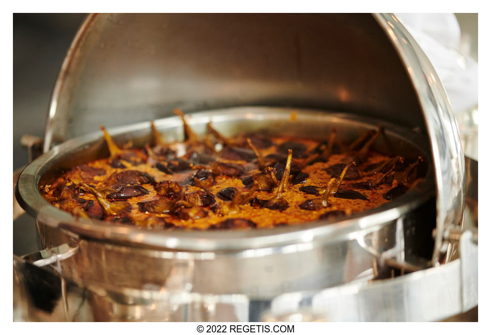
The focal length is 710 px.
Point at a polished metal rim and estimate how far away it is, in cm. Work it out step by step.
Position in the image: (220, 237)
Edges: (19, 203), (431, 184)
Apparent size = sqrt((431 - 19)^2 + (203 - 184)^2) = 412 px
True size ≈ 31.4 cm
Distance = focal length * true size / apparent size = 710 * 31.4 / 412 = 54.1 cm
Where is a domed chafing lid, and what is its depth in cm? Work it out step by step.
Position in the image: (258, 76)
Edges: (68, 57), (447, 97)
Apparent size = sqrt((447 - 68)^2 + (97 - 57)^2) = 381 px
True size ≈ 42.4 cm
Distance = focal length * true size / apparent size = 710 * 42.4 / 381 = 79.0 cm
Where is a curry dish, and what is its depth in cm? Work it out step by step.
Position in the image: (234, 182)
Edges: (43, 190), (423, 172)
Apparent size = sqrt((423 - 43)^2 + (190 - 172)^2) = 380 px
True size ≈ 35.0 cm
Distance = focal length * true size / apparent size = 710 * 35.0 / 380 = 65.4 cm
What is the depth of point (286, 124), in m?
0.816
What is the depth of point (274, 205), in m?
0.602
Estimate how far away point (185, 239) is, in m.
0.515
